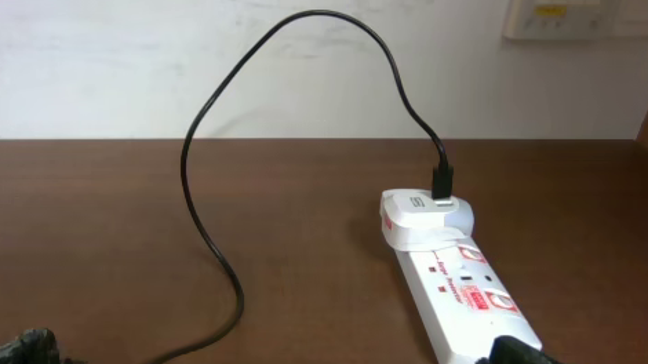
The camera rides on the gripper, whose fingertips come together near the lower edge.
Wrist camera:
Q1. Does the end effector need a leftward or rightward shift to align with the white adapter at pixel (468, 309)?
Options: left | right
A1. right

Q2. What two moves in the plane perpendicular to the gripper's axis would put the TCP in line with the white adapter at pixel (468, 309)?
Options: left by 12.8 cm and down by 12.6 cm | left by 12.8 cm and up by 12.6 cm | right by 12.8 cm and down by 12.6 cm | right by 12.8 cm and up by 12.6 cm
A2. right by 12.8 cm and down by 12.6 cm

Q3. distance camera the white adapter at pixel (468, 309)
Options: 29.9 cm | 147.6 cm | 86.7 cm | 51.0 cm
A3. 29.9 cm

